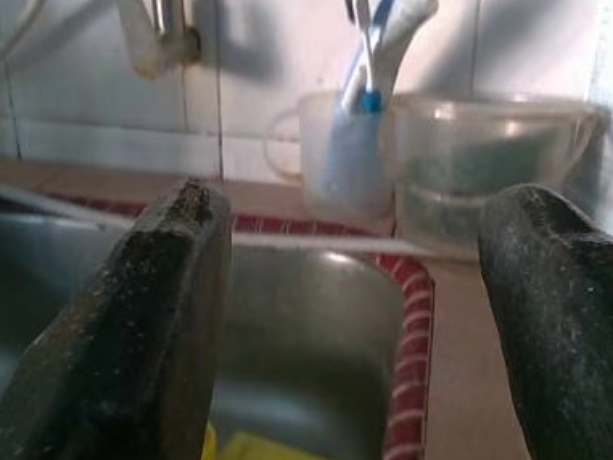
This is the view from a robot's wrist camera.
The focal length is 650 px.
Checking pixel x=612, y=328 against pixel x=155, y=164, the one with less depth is pixel x=612, y=328.
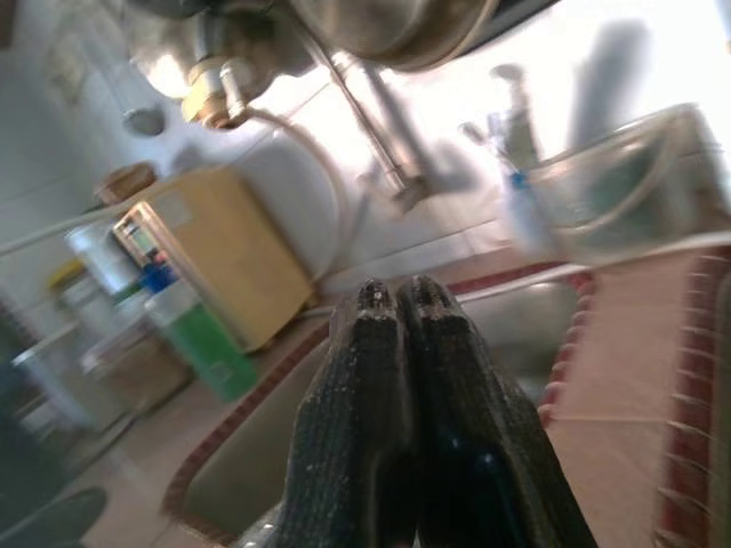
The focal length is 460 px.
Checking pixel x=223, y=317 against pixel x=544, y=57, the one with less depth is pixel x=544, y=57.
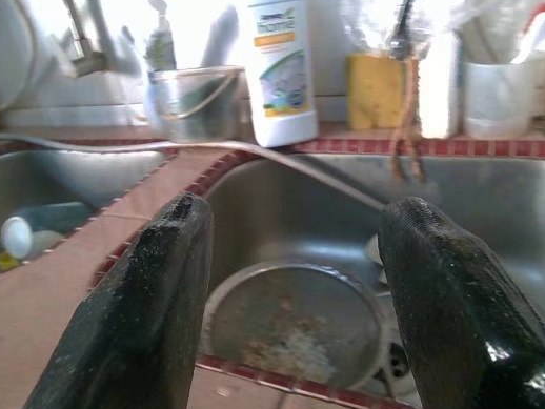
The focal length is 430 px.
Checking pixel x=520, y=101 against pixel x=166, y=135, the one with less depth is pixel x=520, y=101.
